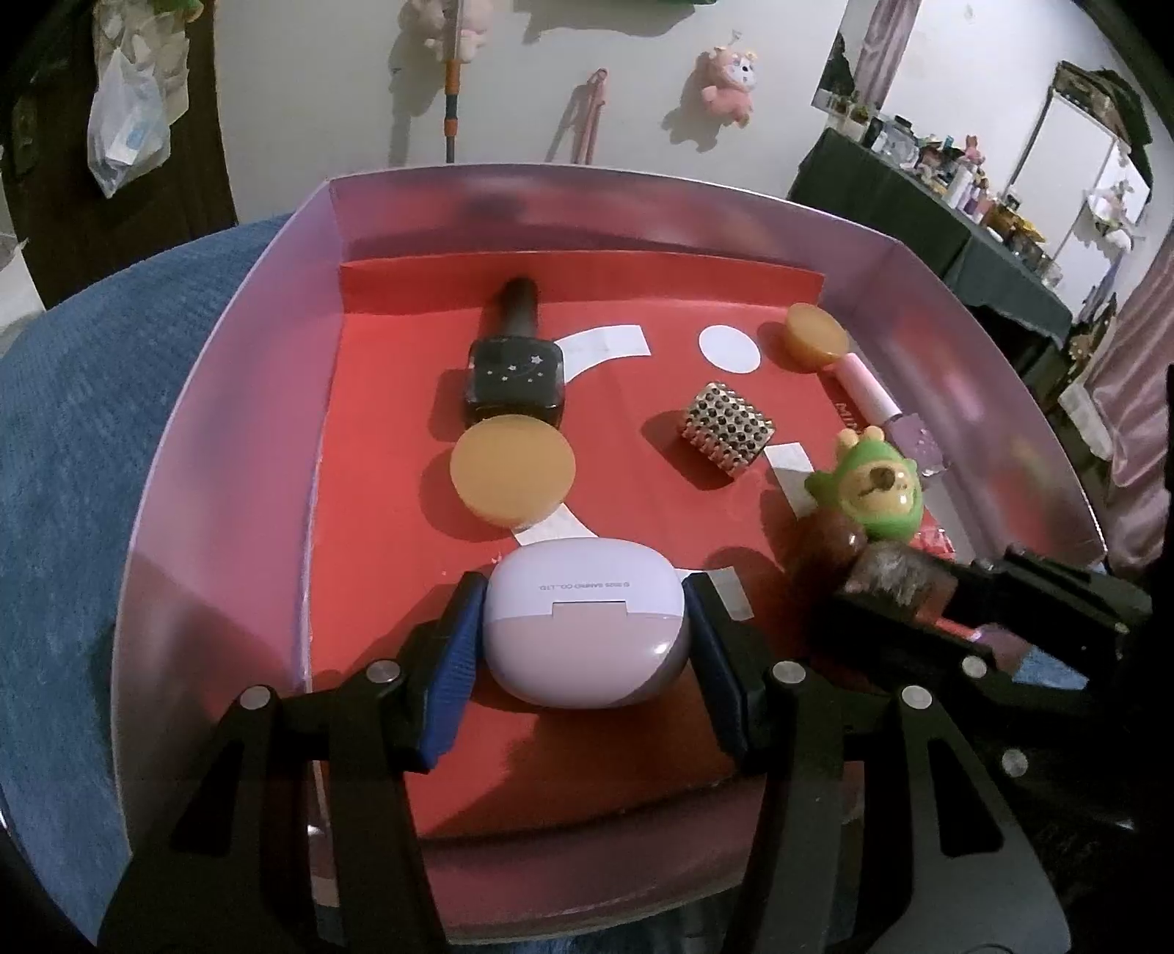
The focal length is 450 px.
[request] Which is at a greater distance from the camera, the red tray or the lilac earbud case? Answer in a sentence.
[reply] Of the red tray and the lilac earbud case, the one sitting further away is the red tray.
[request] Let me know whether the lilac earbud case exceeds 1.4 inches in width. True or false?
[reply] true
